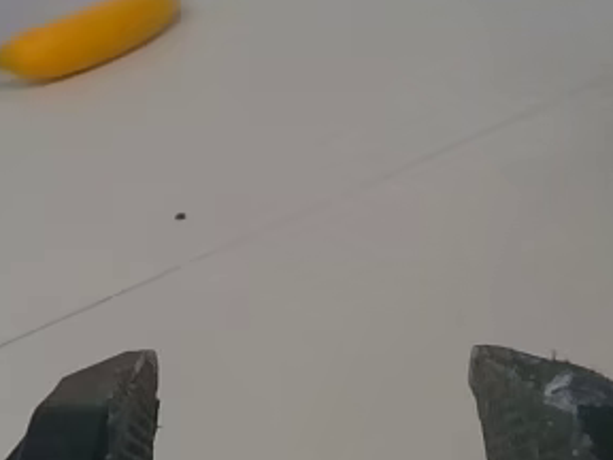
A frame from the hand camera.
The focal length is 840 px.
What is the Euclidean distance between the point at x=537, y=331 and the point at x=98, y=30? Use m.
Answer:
0.415 m
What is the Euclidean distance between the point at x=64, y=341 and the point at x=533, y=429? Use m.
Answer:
0.247 m
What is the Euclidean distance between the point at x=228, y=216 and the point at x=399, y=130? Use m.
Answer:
0.098 m
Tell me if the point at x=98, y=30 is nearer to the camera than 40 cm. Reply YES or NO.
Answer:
NO
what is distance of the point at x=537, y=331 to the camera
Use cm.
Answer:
26.3 cm
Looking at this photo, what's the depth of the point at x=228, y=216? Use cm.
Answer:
36.4 cm
